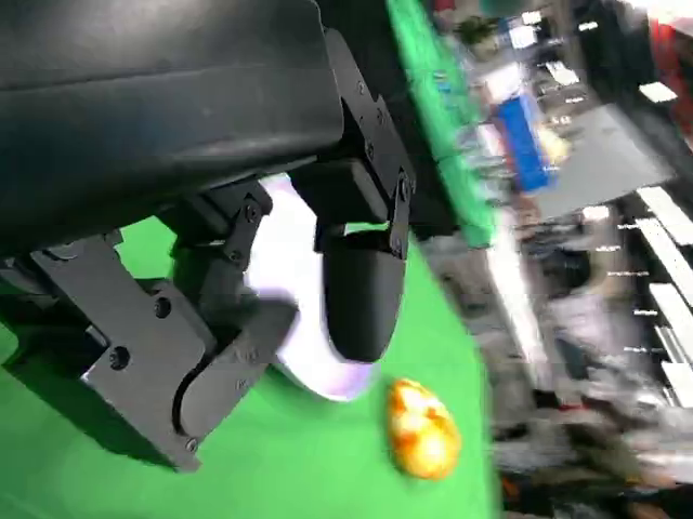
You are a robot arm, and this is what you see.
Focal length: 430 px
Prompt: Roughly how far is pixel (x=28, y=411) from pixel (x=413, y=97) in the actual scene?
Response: It's about 83.8 centimetres.

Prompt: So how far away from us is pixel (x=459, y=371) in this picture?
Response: About 73.7 centimetres from the camera.

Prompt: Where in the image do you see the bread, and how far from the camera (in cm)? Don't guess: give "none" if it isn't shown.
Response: (x=421, y=427), 42.6 centimetres

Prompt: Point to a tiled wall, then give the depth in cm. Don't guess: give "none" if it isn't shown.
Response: none

